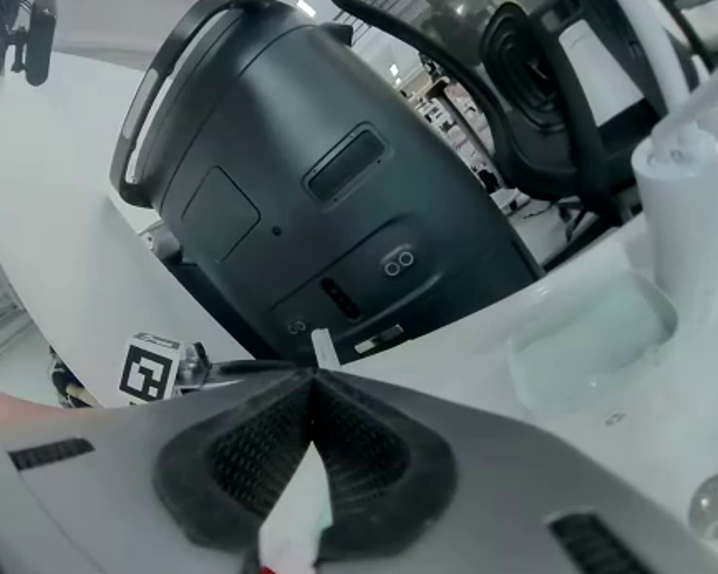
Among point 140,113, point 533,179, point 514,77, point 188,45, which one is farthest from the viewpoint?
point 533,179

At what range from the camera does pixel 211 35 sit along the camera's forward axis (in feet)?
0.727

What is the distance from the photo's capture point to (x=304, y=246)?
0.381m

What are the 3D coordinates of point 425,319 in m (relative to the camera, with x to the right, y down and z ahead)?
(0.109, 0.054, 0.419)

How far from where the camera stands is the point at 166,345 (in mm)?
220

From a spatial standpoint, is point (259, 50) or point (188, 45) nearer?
point (188, 45)

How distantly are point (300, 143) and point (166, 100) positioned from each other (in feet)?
0.851

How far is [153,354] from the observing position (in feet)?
0.643

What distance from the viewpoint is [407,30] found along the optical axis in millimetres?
317

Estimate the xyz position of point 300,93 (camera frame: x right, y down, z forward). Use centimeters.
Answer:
(-7.1, -26.4, 27.7)

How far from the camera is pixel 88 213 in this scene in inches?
11.20

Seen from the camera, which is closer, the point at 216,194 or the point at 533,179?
the point at 216,194

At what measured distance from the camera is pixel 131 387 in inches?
7.18

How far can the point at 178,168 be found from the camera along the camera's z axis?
0.341m

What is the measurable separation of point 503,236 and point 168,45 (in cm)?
57.6

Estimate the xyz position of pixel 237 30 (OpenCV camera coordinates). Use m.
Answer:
(-0.164, -0.378, 0.228)

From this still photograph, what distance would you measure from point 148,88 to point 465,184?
0.494m

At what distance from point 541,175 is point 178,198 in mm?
721

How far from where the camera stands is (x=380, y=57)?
12.520ft

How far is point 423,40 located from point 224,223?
0.495 metres

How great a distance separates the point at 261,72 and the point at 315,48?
8.8cm

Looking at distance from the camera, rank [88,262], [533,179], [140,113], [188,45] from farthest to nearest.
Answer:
[533,179], [88,262], [140,113], [188,45]

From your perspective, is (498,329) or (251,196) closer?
(498,329)
